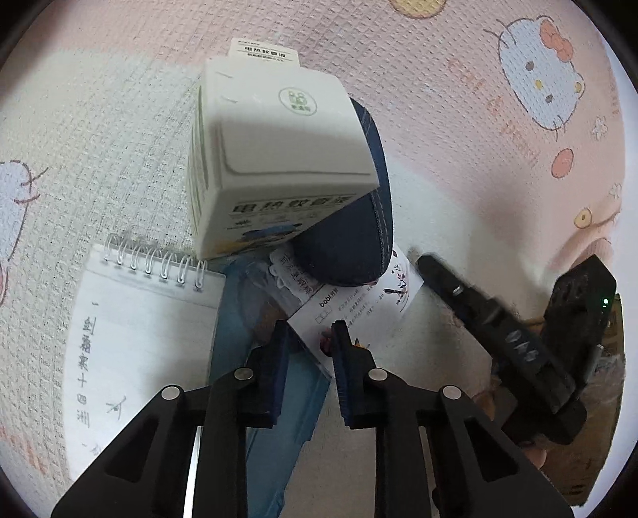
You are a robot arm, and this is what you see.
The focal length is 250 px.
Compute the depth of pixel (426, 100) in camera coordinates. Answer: 175mm
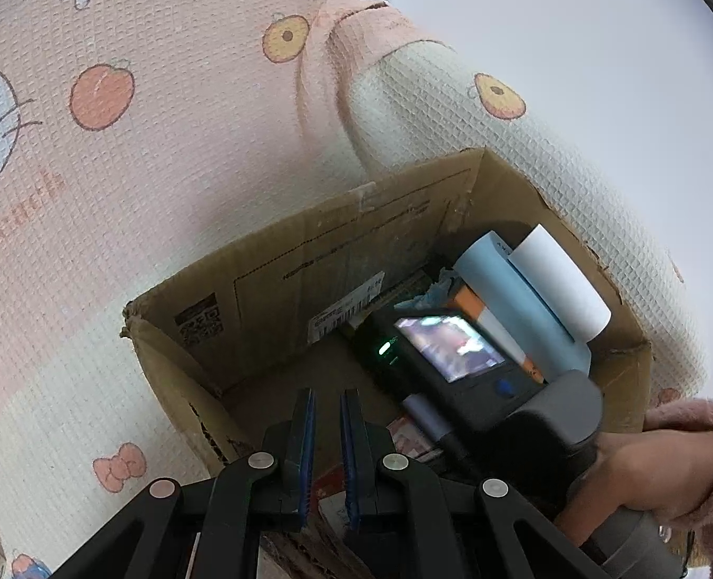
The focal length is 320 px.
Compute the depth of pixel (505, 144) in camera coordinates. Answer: 239mm
